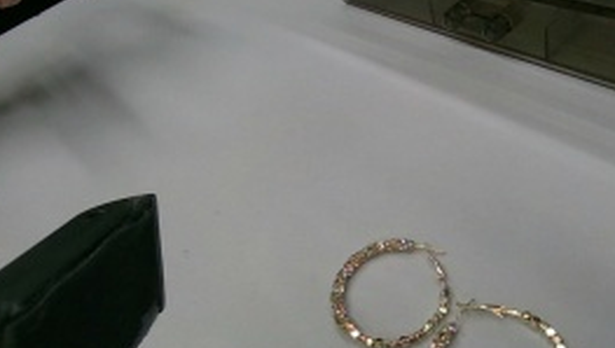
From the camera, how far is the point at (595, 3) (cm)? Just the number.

19.1

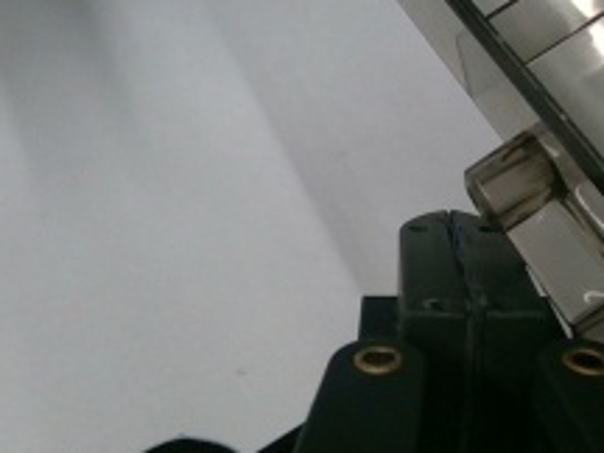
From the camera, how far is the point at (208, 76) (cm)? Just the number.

21.4

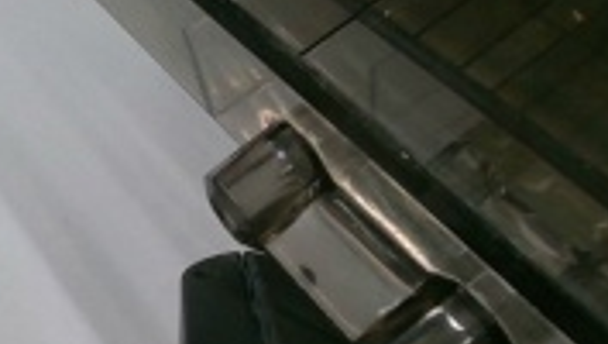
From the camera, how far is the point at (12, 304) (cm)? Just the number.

17.7

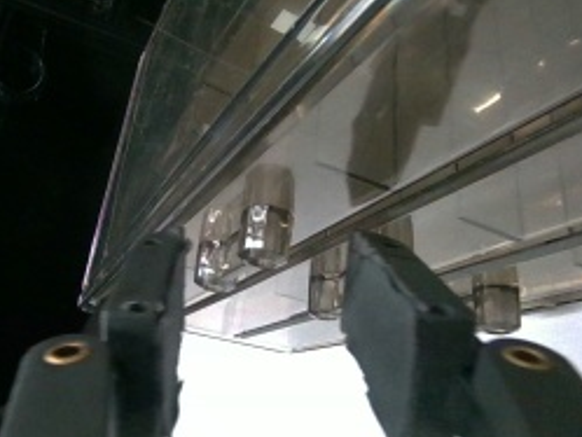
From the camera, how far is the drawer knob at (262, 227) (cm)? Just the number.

9.0

